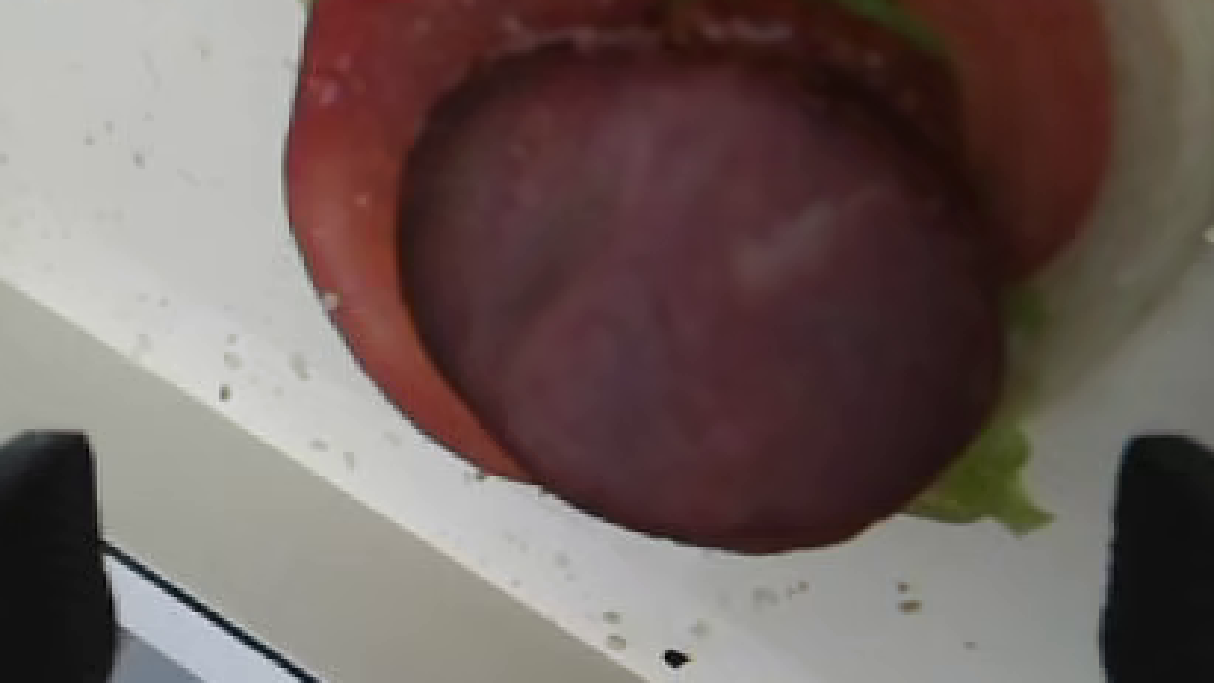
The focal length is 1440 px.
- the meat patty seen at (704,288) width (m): 0.059
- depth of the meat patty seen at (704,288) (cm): 13.5
